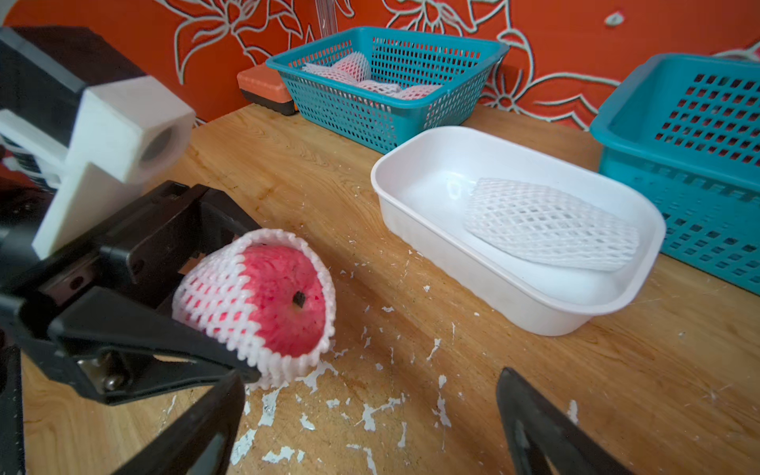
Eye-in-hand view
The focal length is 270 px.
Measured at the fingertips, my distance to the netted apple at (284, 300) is 6.6 cm.
